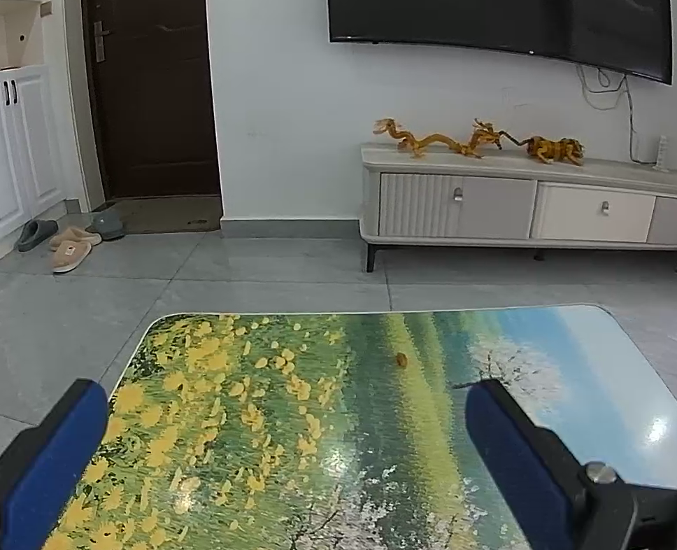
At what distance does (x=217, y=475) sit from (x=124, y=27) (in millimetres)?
2530

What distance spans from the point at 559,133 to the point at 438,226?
2.425ft

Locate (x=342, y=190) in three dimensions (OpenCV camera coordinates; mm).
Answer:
(18, -345, 1745)

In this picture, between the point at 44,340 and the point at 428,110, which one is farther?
the point at 428,110

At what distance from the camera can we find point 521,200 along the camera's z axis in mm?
1437

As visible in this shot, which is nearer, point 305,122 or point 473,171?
point 473,171

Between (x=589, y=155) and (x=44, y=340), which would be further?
(x=589, y=155)

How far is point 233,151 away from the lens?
66.39 inches

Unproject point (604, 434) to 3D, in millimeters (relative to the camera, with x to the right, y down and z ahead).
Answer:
(247, 145, 319)

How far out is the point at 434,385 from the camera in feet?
1.294

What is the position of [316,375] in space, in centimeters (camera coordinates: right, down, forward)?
(-2.0, 9.7, 40.8)

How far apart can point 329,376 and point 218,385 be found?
10.7 cm

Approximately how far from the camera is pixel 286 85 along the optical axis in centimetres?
154.3

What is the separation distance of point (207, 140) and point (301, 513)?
228.8 cm

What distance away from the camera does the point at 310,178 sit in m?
1.727

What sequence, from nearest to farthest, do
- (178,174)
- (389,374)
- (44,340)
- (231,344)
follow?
(389,374)
(231,344)
(44,340)
(178,174)

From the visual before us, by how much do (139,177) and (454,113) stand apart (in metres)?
1.853

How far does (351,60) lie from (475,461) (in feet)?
4.973

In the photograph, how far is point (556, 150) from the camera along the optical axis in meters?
1.482

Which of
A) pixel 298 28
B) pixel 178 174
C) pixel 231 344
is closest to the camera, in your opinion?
pixel 231 344

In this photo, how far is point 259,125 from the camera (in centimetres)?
162.6

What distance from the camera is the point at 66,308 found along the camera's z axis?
1.322 metres

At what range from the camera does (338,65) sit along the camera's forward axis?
4.915 ft
